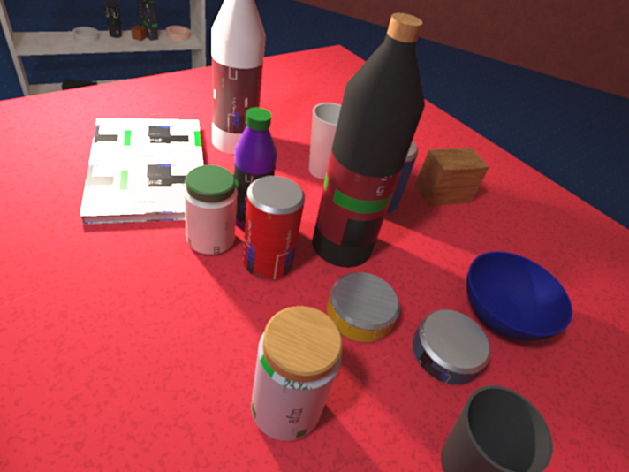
In this image, the depth of the jar near (295,371) is roughly 13.6in.
Pixel (315,346) sits 14.3in from the camera.
The bottle near (370,147) sits 18.7in from the camera.
The real-world distance between the bottle near (370,147) and the jar near (295,371) is approximately 9.8in.
